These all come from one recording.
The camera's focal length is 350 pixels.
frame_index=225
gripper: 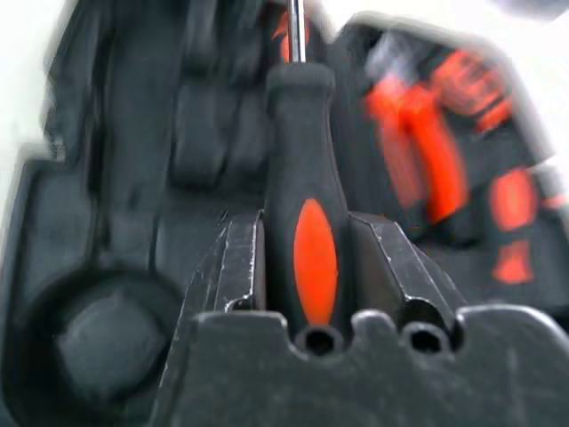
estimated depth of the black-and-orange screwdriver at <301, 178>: 8.9 centimetres
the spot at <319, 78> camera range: 9.8 centimetres
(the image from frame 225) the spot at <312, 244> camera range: 8.2 centimetres
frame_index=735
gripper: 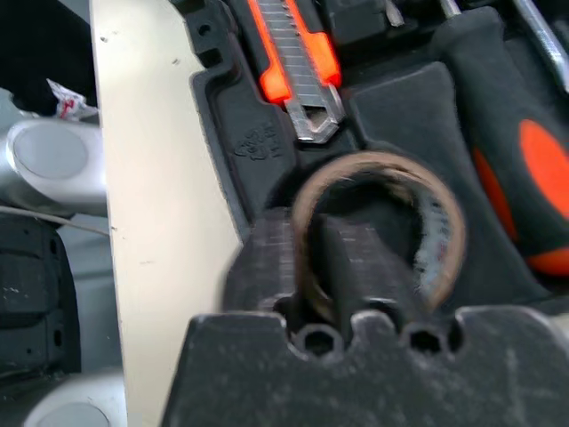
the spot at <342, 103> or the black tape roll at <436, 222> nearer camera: The black tape roll at <436, 222>
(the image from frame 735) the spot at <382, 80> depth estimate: 12.3 centimetres
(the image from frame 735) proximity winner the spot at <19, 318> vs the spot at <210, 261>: The spot at <210, 261>
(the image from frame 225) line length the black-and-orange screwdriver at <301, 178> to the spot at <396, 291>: 3.9 centimetres
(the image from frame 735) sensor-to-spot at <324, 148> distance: 12.0 centimetres
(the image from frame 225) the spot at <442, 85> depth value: 23.6 centimetres
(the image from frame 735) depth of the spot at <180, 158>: 15.1 centimetres
